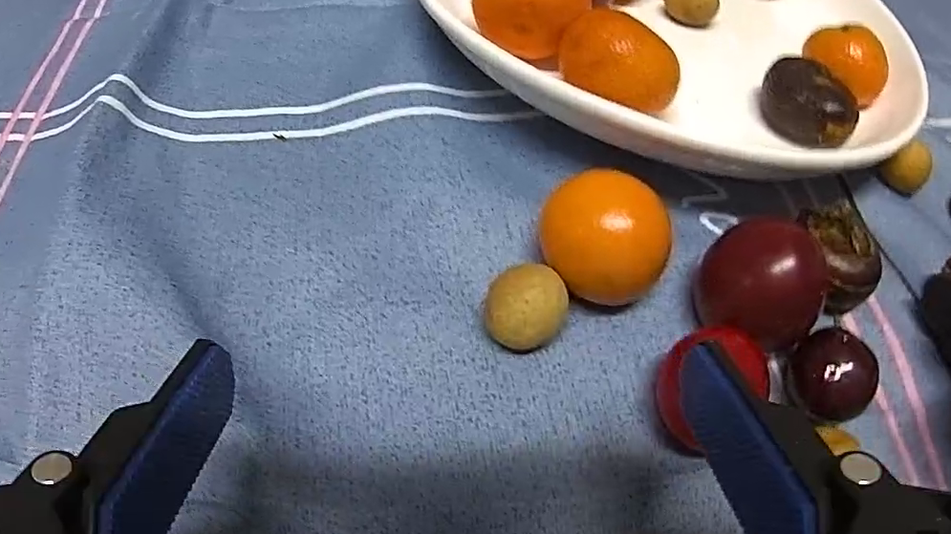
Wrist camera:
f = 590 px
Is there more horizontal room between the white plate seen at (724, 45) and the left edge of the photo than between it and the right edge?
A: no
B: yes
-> B: yes
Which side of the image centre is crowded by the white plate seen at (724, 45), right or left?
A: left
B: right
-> B: right
